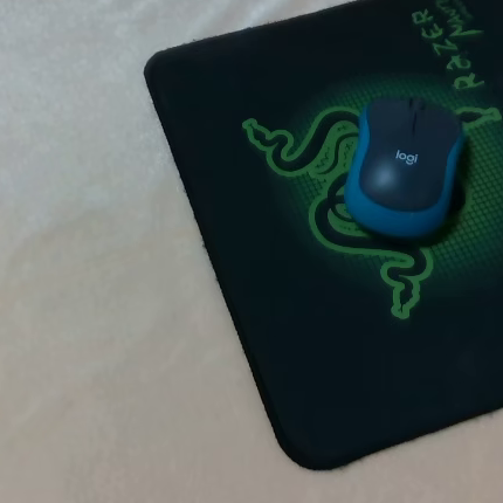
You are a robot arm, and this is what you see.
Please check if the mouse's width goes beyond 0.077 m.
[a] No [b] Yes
[a] No
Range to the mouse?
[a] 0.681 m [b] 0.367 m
[b] 0.367 m
